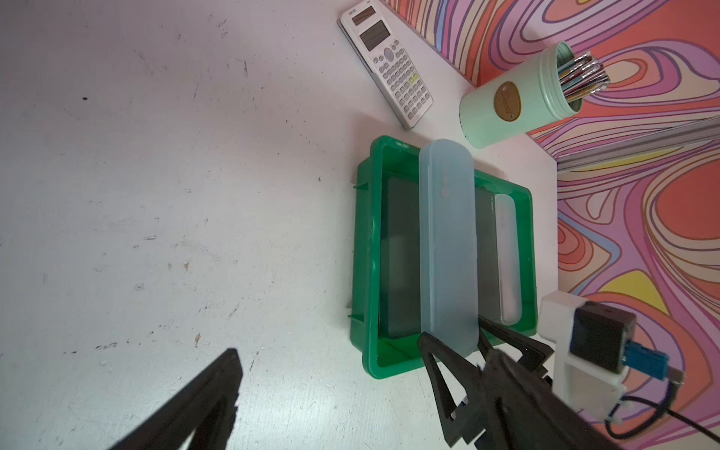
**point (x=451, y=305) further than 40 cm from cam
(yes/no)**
No.

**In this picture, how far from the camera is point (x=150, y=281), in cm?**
It's about 21.3 cm away.

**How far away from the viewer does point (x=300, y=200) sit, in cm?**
Maybe 28.7 cm.

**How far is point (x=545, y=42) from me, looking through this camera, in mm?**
I'd say 448 mm.

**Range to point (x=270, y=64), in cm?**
Around 28.5 cm.

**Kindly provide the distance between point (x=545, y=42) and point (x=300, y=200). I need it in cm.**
It comes to 51.0 cm.

